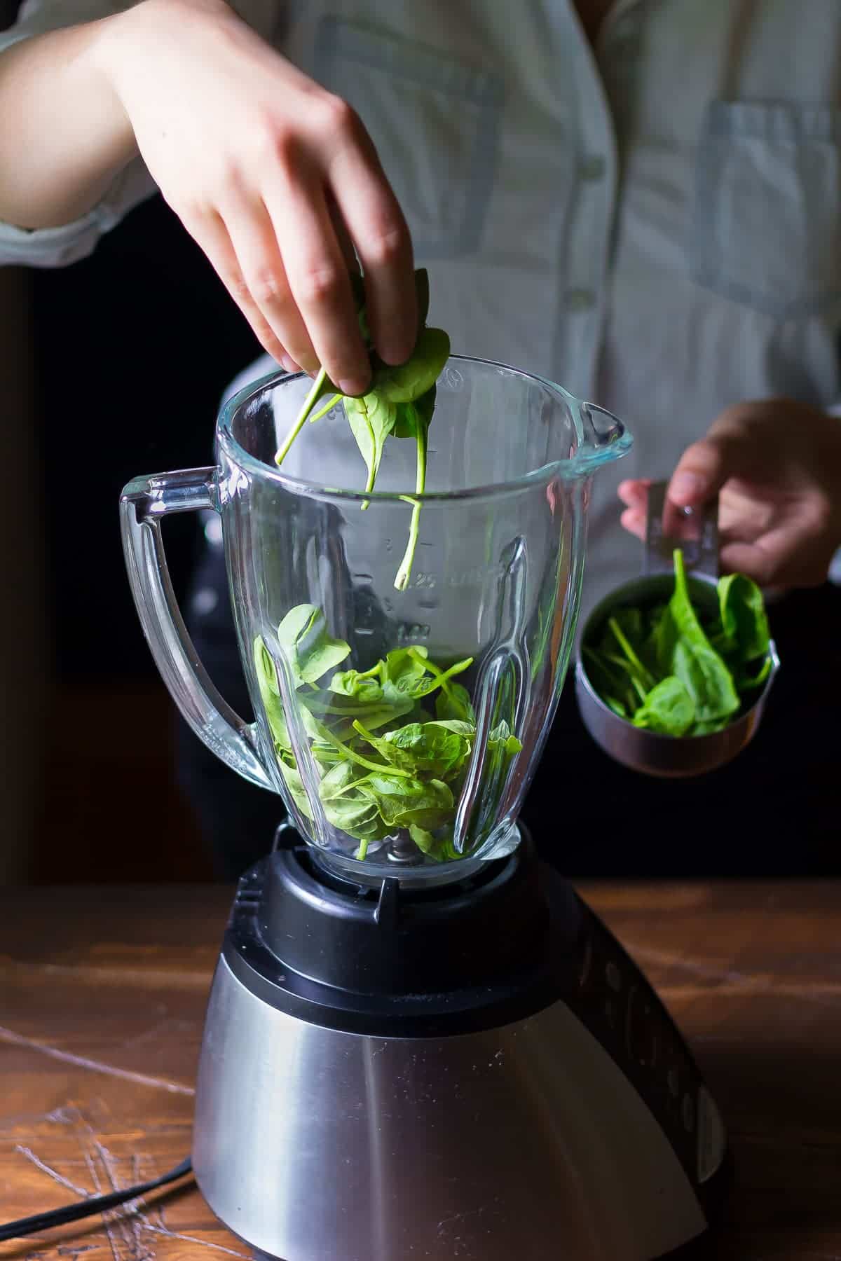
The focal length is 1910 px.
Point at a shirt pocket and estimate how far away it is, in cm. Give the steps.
Pixel: (421, 127)
Edges: (343, 19), (479, 244)
Size in pixels = √((479 − 343)² + (244 − 19)²) = 263 px
Physical size ≈ 13.3 cm
Depth = focal length × physical size ÷ size in pixels = 1910 × 13.3 ÷ 263 = 96.6 cm
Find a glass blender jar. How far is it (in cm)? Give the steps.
Pixel: (386, 609)
Edges: (345, 874), (454, 356)
Size in pixels = √((454 − 345)² + (874 − 356)²) = 529 px
Physical size ≈ 17.8 cm
Depth = focal length × physical size ÷ size in pixels = 1910 × 17.8 ÷ 529 = 64.3 cm
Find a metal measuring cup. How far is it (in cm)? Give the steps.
Pixel: (648, 593)
Edges: (661, 777), (666, 485)
Size in pixels = √((666 − 661)² + (777 − 485)²) = 292 px
Physical size ≈ 12.1 cm
Depth = focal length × physical size ÷ size in pixels = 1910 × 12.1 ÷ 292 = 79.1 cm
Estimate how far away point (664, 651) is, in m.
0.791
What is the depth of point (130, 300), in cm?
144.9
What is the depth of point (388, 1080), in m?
0.616
